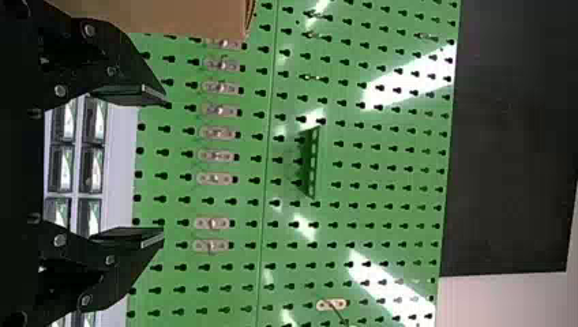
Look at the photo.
In camera coordinates, the spot at pixel [521, 64] has a depth of 885 millimeters.
From the camera's viewpoint, the farther of the spot at pixel [511, 188] and the spot at pixel [53, 131] is the spot at pixel [511, 188].
The z-distance from the camera to the spot at pixel [338, 76] is 743 millimeters.
Comparing how far the spot at pixel [252, 165] and the spot at pixel [499, 250] are from the camera, the nearer is the spot at pixel [252, 165].
